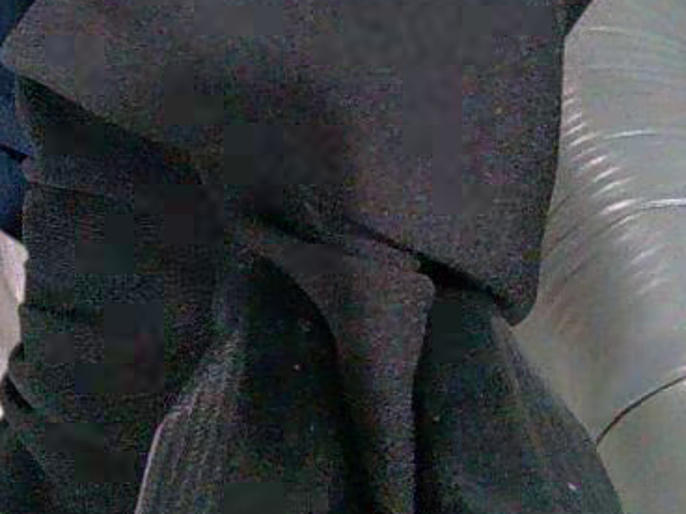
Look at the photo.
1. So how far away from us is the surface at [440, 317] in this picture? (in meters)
around 0.071 m
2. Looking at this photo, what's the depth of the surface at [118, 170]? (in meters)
around 0.109 m
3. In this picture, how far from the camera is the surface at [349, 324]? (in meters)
around 0.068 m
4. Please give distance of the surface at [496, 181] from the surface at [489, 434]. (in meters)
around 0.028 m
